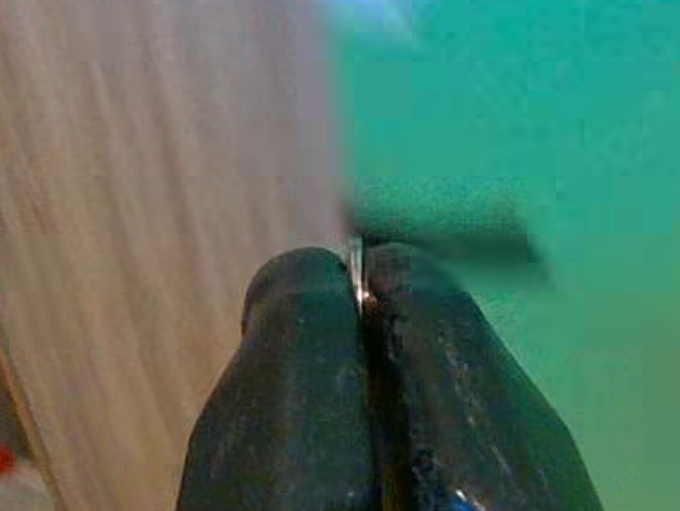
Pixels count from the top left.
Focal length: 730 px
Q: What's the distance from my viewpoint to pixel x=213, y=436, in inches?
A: The depth is 2.6 in.
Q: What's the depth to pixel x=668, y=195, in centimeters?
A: Looks like 17.6 cm.
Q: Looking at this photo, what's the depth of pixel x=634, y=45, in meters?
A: It's 0.163 m away.
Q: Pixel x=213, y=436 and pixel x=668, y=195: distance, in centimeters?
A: 14.5 cm
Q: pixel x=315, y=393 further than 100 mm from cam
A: no
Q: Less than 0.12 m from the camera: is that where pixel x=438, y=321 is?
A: yes
